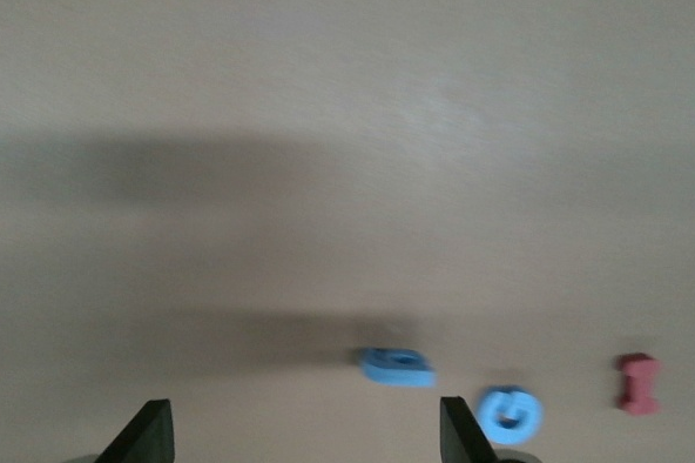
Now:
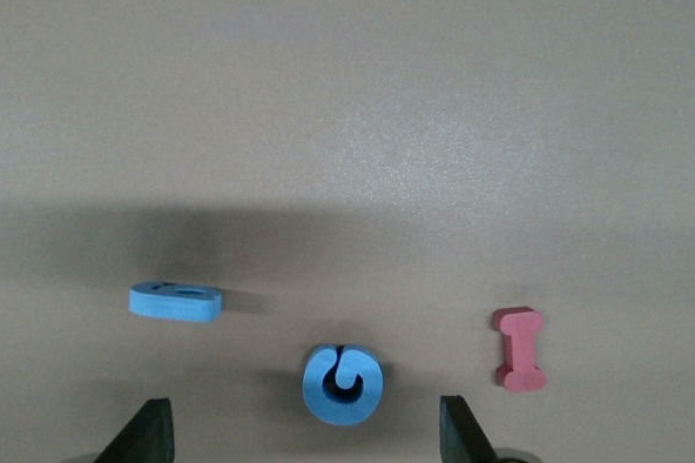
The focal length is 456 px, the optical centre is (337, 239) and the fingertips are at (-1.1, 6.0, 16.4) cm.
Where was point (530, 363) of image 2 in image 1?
[647, 396]
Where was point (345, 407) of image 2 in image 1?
[515, 432]
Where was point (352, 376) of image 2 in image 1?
[520, 411]
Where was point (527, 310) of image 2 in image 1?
[647, 358]
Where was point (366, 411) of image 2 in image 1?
[528, 435]
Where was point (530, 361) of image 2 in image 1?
[647, 394]
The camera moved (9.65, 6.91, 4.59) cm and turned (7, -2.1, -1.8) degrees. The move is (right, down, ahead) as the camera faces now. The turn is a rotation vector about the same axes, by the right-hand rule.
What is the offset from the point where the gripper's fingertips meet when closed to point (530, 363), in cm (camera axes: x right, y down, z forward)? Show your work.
Same point in image 1: (647, 396)
Lens distortion: small
Without the rotation = (647, 396) rotated by (-7, 2.1, 1.8) degrees = (684, 478)
Parallax in x = 684 - 530 = 154 px
Pixels from centre = 684 - 337 = 347 px
Depth = (focal length * move right - pixels from centre * move ahead) / parallax = (456 * 9.65 - 347 * 4.59) / 154 = (4400.4 - 1592.73) / 154 = 2807.67 / 154 = 18.2 cm
Right of the camera = (x - centre x) * depth / focal length = (530 - 337) * 18.2 / 456 = 7.7 cm
Down from the camera = (y - centre y) * depth / focal length = (363 - 239) * 18.2 / 456 = 4.9 cm
From the fingertips = (right, down, depth) - fingertips = (7.7, 4.9, 18.2) - (-1.1, 6.0, 16.4) = (8.8, -1.1, 1.8) cm
Would the fingertips close on that exact spot? no
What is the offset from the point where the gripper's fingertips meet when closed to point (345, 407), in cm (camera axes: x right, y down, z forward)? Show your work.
Same point in image 1: (515, 432)
Lens distortion: small
Without the rotation = (515, 432) rotated by (-7, 2.1, 1.8) degrees = (539, 512)
Parallax in x = 539 - 345 = 194 px
Pixels from centre = 539 - 337 = 202 px
Depth = (focal length * move right - pixels from centre * move ahead) / parallax = (456 * 9.65 - 202 * 4.59) / 194 = (4400.4 - 927.18) / 194 = 3473.22 / 194 = 17.9 cm
Right of the camera = (x - centre x) * depth / focal length = (345 - 337) * 17.9 / 456 = 0.3 cm
Down from the camera = (y - centre y) * depth / focal length = (407 - 239) * 17.9 / 456 = 6.6 cm
From the fingertips = (right, down, depth) - fingertips = (0.3, 6.6, 17.9) - (-1.1, 6.0, 16.4) = (1.4, 0.6, 1.5) cm
Would the fingertips close on that exact spot? maybe
